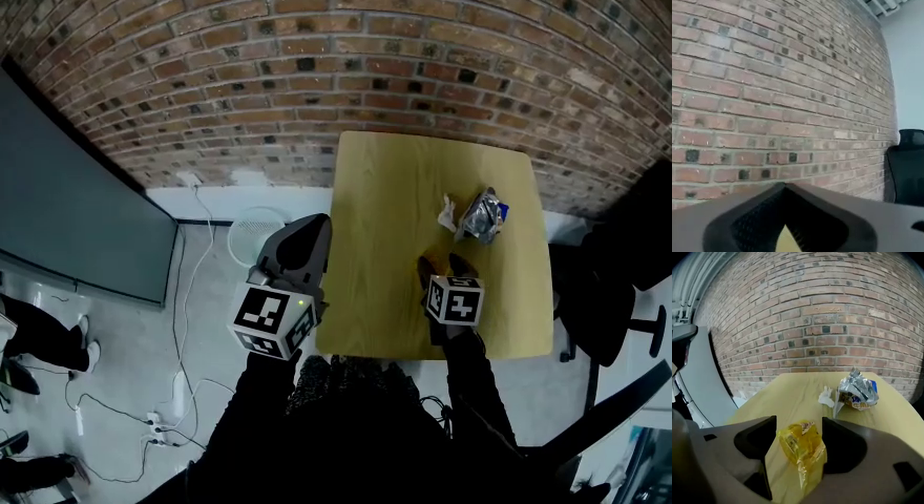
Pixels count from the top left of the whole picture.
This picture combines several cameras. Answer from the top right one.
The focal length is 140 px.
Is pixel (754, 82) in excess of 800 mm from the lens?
No
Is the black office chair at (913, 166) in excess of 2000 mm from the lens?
No
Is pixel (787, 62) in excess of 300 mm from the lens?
Yes
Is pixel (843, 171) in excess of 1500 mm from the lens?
No
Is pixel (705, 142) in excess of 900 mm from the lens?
No
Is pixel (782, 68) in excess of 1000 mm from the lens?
No
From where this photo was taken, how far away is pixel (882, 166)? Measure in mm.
Approx. 1137 mm
